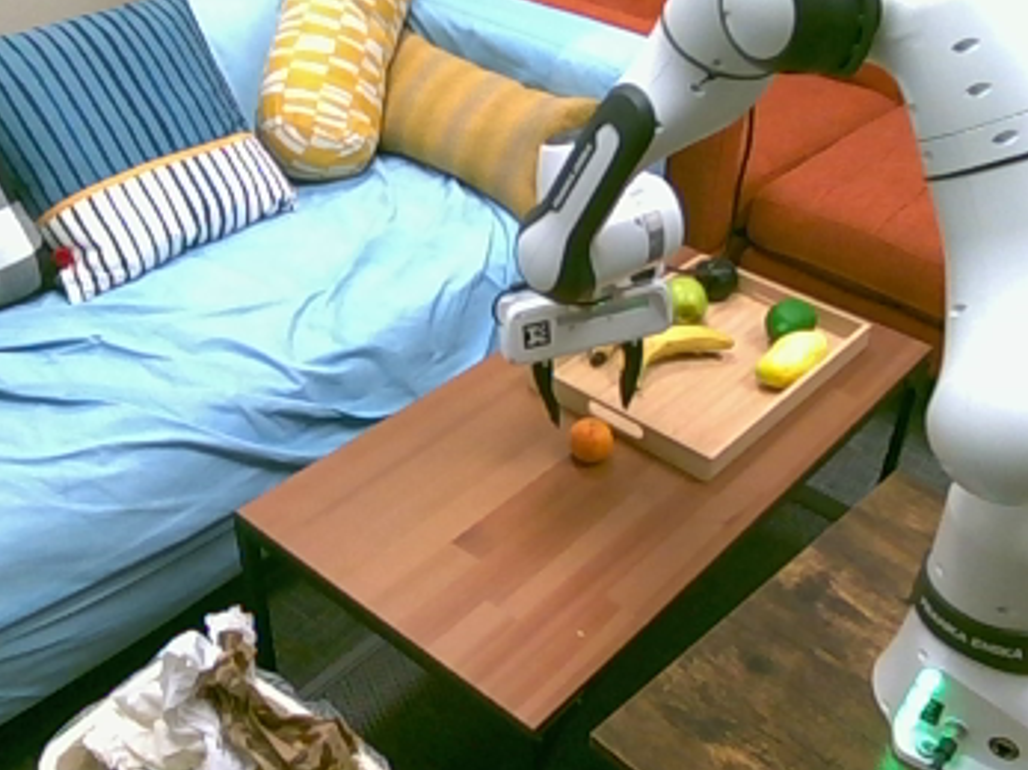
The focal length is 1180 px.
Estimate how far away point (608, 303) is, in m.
1.32
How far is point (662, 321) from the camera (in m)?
1.34
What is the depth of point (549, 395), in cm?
136.4
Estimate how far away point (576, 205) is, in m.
1.08
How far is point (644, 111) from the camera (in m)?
0.99
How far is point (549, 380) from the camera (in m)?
1.35
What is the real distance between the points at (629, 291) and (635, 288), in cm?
0.8
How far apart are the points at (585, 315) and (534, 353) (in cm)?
7.1
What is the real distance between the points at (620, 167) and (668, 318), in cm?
34.9
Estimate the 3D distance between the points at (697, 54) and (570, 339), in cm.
43.7
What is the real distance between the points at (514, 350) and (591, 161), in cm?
31.8
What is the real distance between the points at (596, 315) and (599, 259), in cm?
20.2
